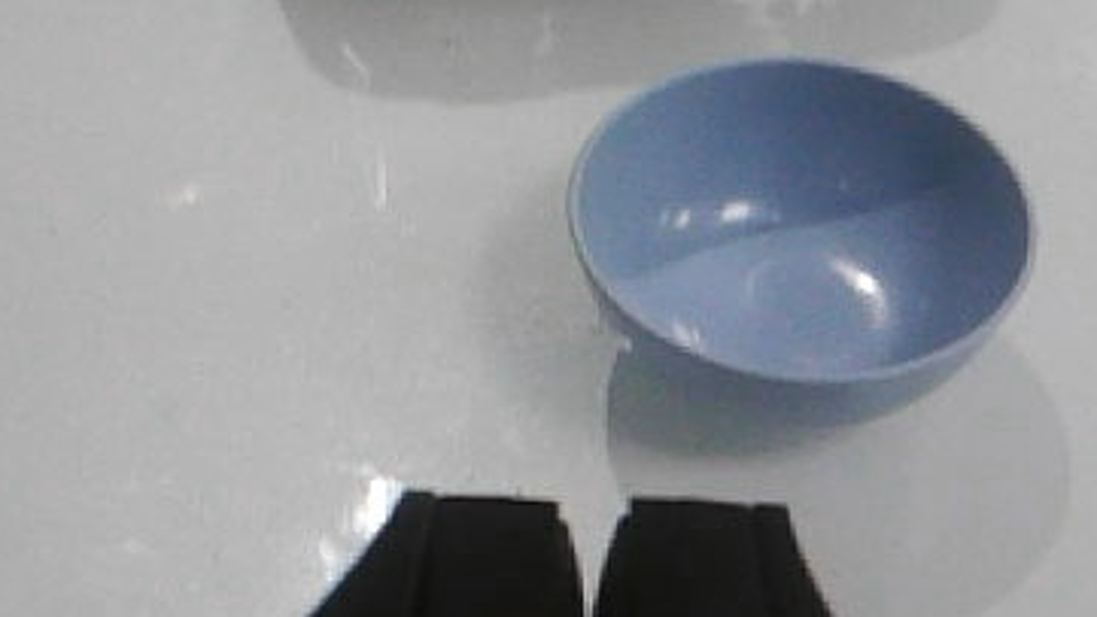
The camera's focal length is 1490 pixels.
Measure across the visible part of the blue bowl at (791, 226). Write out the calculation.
Real span ≈ 12.9 cm
Edges: (573, 189), (1026, 263)
Apparent span = √((1026 - 573)² + (263 - 189)²) = 459 px
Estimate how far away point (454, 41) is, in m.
0.558
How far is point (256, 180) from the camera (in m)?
0.508
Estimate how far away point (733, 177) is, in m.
0.475
